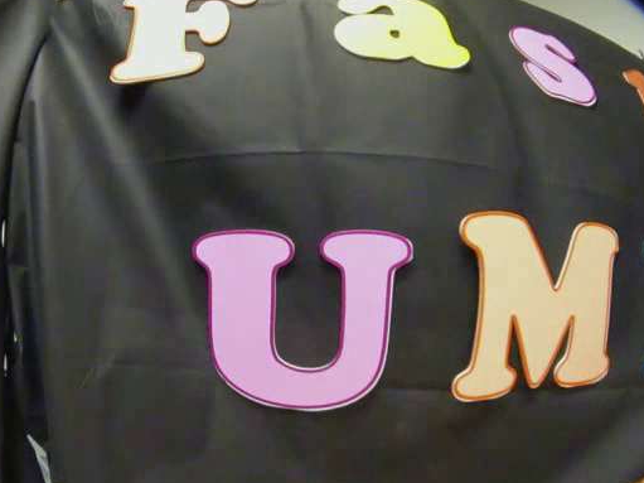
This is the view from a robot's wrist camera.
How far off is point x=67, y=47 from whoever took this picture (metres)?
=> Point x=67, y=47 has a depth from the camera of 0.579 metres.
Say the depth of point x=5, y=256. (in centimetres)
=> The depth of point x=5, y=256 is 44.8 centimetres.
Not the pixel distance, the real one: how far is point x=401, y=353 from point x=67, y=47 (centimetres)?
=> Point x=67, y=47 lies at a distance from point x=401, y=353 of about 81.6 centimetres.
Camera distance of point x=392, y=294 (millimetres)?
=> The camera sees point x=392, y=294 at a depth of 527 millimetres.
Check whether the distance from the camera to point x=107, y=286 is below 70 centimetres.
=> Yes.
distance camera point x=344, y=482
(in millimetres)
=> From the lens, point x=344, y=482 is about 488 millimetres away.
